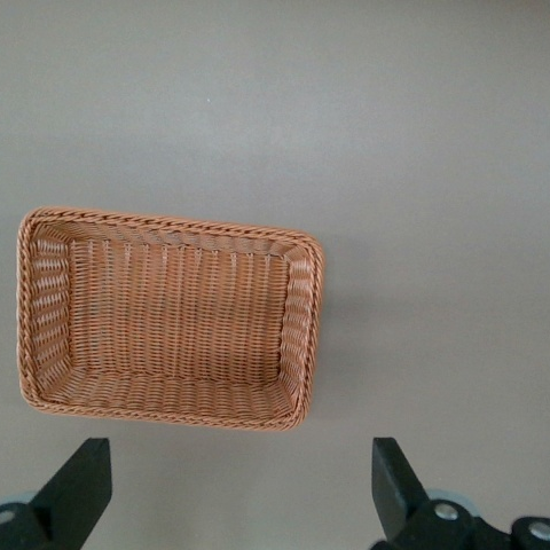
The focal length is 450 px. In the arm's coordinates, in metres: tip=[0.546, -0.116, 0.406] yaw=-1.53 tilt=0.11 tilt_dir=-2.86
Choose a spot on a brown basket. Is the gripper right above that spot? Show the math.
Brown basket: pixel (169, 320)
Spot straight below the gripper: (253, 268)
Gap right in the image ≈ -0.110 m
Gap up in the image ≈ -0.065 m
Image right, in the arm's axes = (cos(yaw), sin(yaw)) = (cos(-1.53), sin(-1.53)) = (0.041, -0.999)
Image up, in the arm's axes = (-sin(yaw), cos(yaw)) = (0.999, 0.041)
Move = gap right × image right + gap up × image up = -0.110 × (0.041, -0.999) + (-0.065) × (0.999, 0.041) = (-0.069, 0.107) m
New position = tip + move = (0.546, -0.116) + (-0.069, 0.107) = (0.477, -0.009) m
Length of the move = √((-0.069)² + 0.107²) = 0.127 m
Lined up (within 0.02 m)? 0.127 ≥ 0.02, so no
